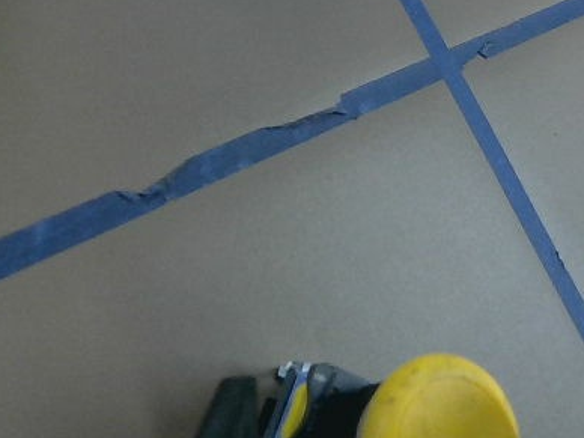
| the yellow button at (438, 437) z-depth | 13.7 centimetres |
